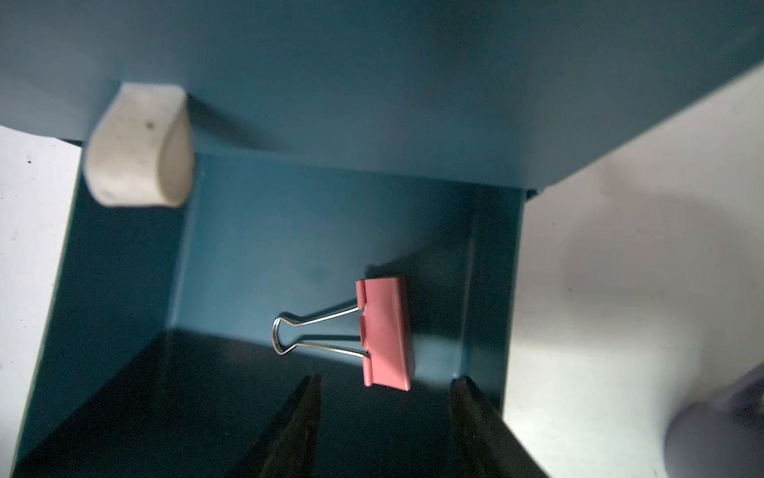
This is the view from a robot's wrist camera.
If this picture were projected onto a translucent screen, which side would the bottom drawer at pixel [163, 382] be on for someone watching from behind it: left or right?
right
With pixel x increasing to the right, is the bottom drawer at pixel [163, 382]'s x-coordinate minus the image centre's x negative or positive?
negative
